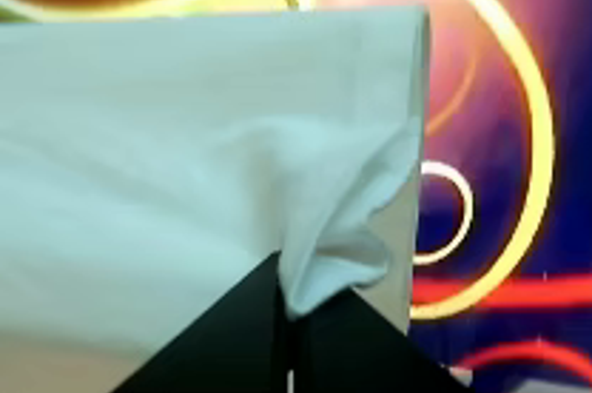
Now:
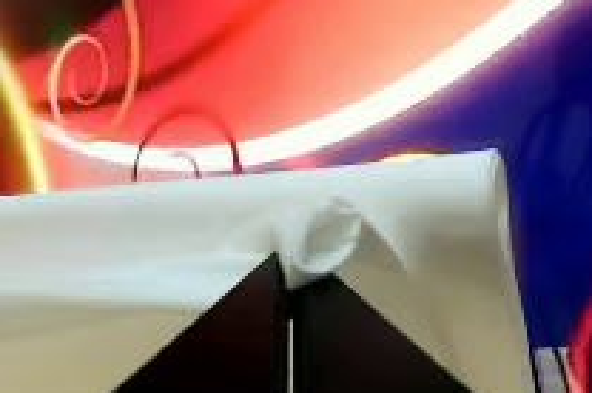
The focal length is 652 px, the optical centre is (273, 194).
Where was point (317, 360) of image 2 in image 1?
on the gripper
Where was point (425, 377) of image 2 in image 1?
on the gripper
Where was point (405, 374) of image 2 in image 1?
on the gripper
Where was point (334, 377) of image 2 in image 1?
on the gripper
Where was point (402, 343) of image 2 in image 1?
on the gripper
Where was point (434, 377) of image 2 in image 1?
on the gripper
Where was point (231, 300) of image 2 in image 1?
on the gripper
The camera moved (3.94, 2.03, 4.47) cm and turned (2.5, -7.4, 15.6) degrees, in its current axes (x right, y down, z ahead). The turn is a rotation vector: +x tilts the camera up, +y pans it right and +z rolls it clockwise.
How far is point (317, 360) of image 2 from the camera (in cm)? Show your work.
Same point in image 1: it moves with the camera, so can't triangulate
Estimated depth ≈ 11.1 cm
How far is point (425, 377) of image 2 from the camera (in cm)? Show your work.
Same point in image 1: it moves with the camera, so can't triangulate
Estimated depth ≈ 10.3 cm
